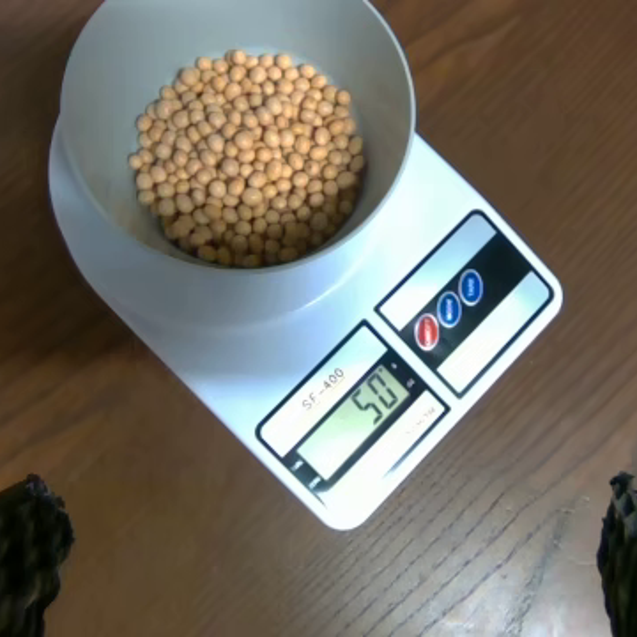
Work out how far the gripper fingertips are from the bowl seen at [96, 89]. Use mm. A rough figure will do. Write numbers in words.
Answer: One hundred seventy-eight millimetres.
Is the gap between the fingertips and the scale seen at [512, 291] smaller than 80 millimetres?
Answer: Nope.
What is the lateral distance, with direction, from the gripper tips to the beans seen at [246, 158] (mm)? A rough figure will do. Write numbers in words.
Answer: Thirty-five millimetres to the left.
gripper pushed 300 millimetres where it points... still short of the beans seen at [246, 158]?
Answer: Nope.
